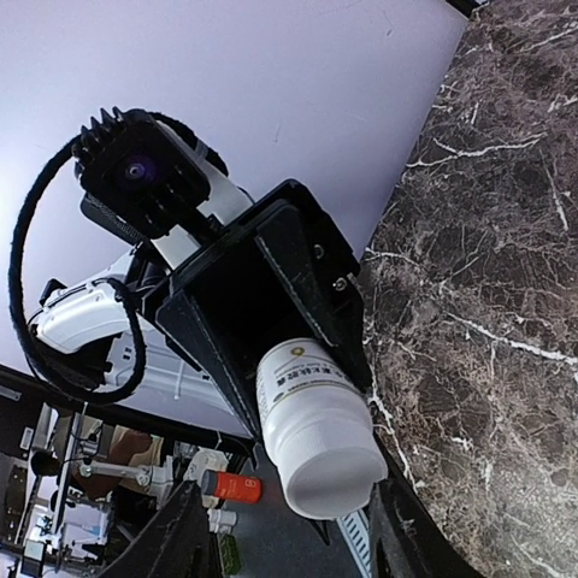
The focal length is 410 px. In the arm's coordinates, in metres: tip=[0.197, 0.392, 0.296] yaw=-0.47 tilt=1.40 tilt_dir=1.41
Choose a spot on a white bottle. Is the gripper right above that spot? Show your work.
White bottle: at (324, 452)
Where the gripper would land: (321, 503)
Gap right in the image ≈ 0.010 m
Gap up in the image ≈ 0.011 m
Image right, in the arm's axes = (cos(yaw), sin(yaw)) = (cos(-0.47), sin(-0.47)) = (0.892, -0.453)
Image up, in the arm's axes = (-sin(yaw), cos(yaw)) = (0.453, 0.892)
Move = gap right × image right + gap up × image up = 0.010 × (0.892, -0.453) + 0.011 × (0.453, 0.892) = (0.014, 0.005) m
New position = tip + move = (0.197, 0.392) + (0.014, 0.005) = (0.211, 0.397) m
Length of the move = √(0.014² + 0.005²) = 0.015 m
Lined up (within 0.02 m)? 0.015 < 0.02, so yes
